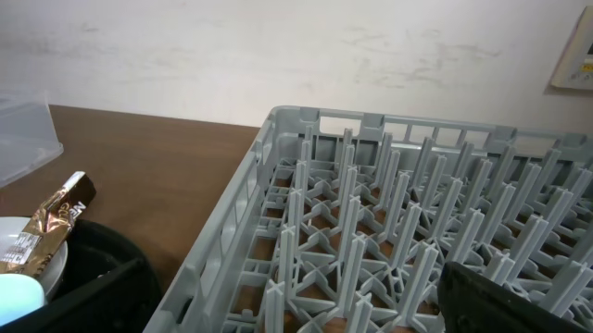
If the image is split into two equal columns numbered 0 and 1 from the left, which holds the light blue cup, column 0 or column 1?

column 0

If you ran np.flipud on the photo, which side would the light blue cup appear on, left or right?

left

To put the wrapper dead centre, is aiming the camera a bit more to the right the correct fix?

no

